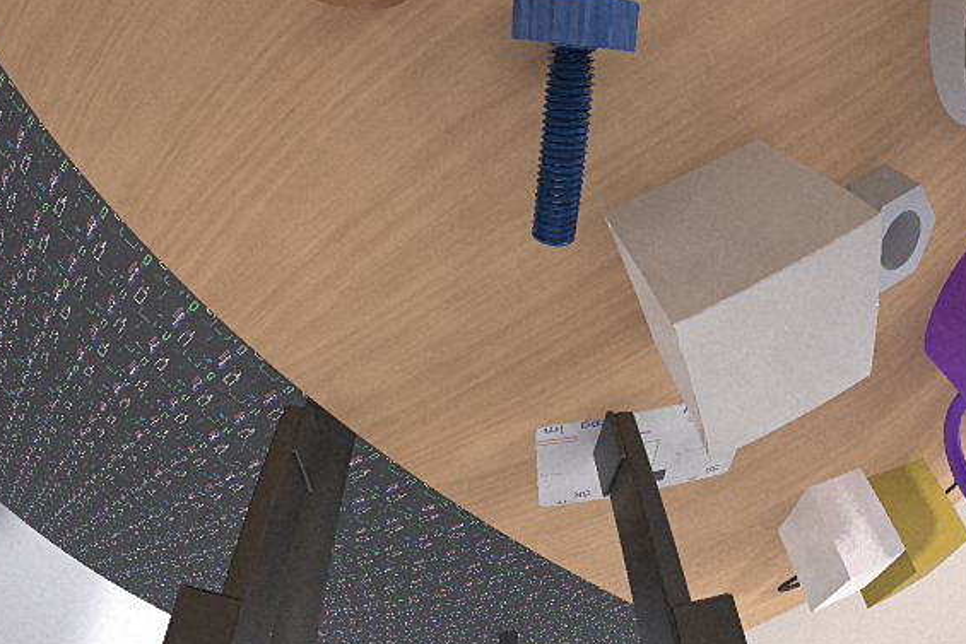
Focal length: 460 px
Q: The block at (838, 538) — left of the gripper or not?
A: no
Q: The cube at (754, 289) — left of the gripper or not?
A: no
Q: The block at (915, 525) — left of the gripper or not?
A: no
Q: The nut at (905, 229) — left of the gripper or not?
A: no
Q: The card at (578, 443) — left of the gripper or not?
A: no
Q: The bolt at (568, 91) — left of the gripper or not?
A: no
